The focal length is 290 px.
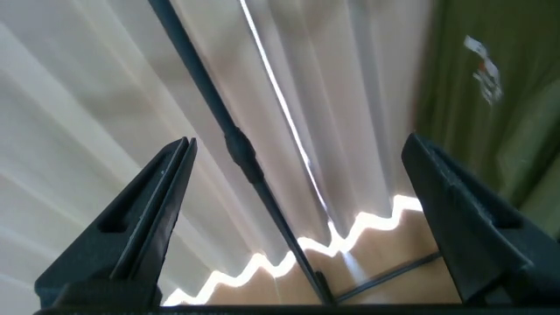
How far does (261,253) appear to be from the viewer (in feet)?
3.15

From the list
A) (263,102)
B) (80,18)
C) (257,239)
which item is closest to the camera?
(80,18)

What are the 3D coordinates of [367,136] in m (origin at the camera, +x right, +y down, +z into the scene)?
(0.232, -0.053, 0.731)

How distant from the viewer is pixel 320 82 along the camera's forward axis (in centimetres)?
60.9

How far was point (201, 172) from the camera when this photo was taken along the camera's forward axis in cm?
68.4

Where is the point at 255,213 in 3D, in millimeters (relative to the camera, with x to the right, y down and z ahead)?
(-65, 163, 823)

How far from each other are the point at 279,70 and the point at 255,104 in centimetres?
8.8

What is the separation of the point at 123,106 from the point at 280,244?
25.52 inches

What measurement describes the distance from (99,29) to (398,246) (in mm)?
1059

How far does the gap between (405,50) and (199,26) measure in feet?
1.35

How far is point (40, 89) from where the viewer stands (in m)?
0.49

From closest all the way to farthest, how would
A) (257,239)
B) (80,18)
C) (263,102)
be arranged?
(80,18)
(263,102)
(257,239)

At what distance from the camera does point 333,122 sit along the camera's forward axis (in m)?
0.68

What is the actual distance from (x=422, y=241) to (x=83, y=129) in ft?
3.50

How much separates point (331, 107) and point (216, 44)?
11.31 inches

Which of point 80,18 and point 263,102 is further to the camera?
point 263,102

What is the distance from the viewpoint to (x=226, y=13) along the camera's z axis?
0.48m

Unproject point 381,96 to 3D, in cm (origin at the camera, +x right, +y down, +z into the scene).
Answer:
(24.2, -14.0, 66.4)

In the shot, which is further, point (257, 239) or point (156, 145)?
point (257, 239)

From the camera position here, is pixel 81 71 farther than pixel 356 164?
No

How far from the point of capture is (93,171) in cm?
62.1

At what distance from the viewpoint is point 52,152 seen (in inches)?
22.62

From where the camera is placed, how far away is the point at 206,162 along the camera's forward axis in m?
0.67
